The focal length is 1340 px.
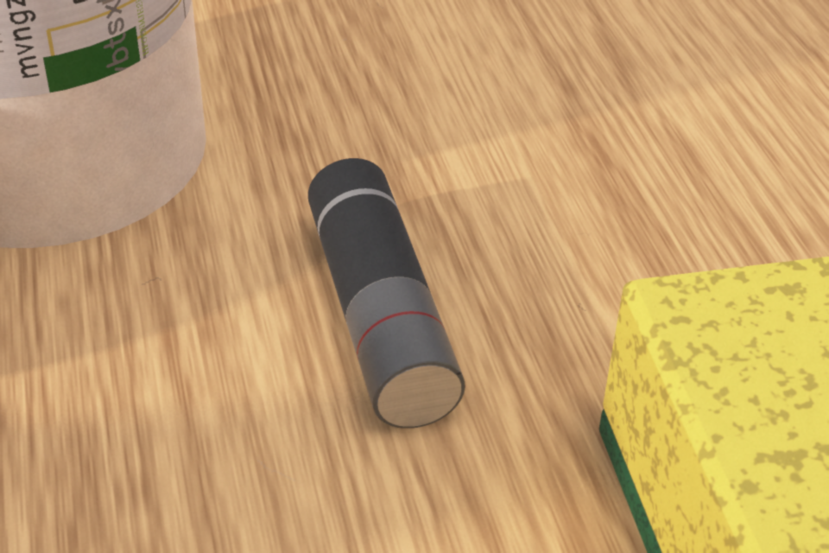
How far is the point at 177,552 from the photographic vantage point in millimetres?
239

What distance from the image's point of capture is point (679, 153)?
33.1 centimetres

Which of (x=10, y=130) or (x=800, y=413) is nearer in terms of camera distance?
(x=800, y=413)

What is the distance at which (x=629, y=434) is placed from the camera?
24.2 cm

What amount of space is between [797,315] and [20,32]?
15.7cm

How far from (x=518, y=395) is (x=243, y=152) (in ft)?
0.331

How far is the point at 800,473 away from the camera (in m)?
0.204

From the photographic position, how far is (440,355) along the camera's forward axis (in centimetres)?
25.3

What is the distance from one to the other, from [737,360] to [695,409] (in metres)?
0.014

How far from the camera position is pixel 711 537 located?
20.7cm

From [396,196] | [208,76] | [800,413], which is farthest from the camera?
[208,76]

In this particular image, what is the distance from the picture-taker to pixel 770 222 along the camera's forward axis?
1.022ft

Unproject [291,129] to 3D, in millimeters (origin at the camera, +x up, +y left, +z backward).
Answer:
(37, 31, -335)

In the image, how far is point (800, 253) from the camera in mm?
304

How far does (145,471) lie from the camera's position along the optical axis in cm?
25.3

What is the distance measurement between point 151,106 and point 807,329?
148 millimetres

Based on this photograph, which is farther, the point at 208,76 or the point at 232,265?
the point at 208,76

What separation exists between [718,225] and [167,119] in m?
0.128

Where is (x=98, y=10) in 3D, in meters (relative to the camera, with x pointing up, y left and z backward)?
(0.053, 0.063, -0.269)

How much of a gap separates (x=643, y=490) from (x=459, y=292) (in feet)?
0.232

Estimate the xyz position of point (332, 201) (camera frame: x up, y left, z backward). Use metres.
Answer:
(0.016, 0.018, -0.288)

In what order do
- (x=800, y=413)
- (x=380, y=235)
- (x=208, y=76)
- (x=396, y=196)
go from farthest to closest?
(x=208, y=76)
(x=396, y=196)
(x=380, y=235)
(x=800, y=413)
